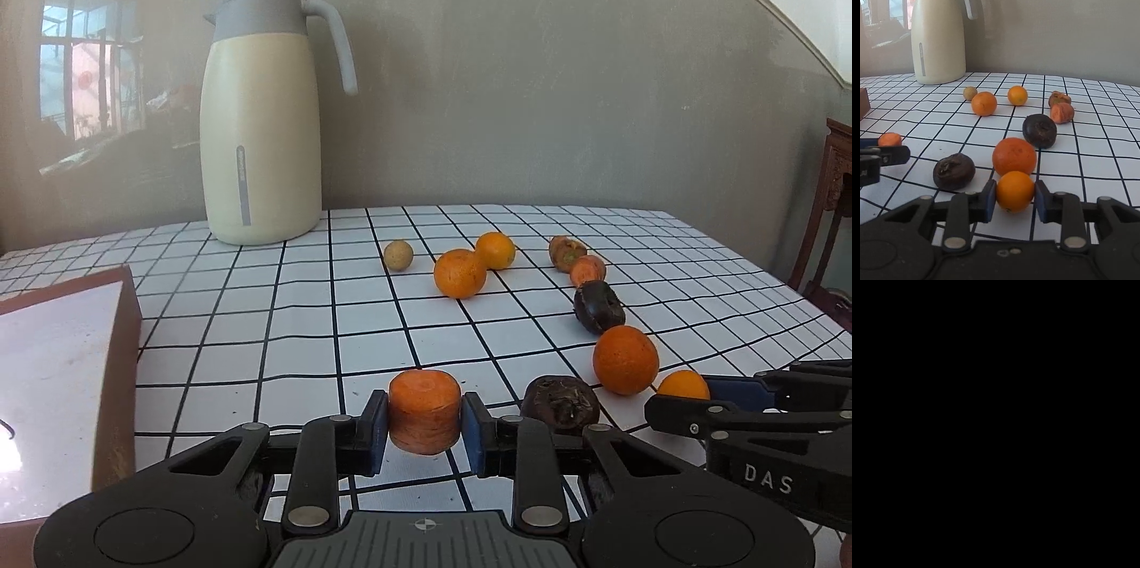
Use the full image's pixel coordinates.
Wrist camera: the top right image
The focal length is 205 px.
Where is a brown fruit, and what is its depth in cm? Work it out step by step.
Location: (1058, 99)
Opposite edges: (1048, 100), (1068, 95)
Size in the image = √((1068 − 1048)² + (100 − 95)²) = 21 px
Real size ≈ 3.4 cm
Distance = focal length × real size / size in the image = 205 × 3.4 / 21 = 33.2 cm
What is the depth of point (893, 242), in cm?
4.9
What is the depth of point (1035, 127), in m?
0.235
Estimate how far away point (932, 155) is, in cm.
22.9
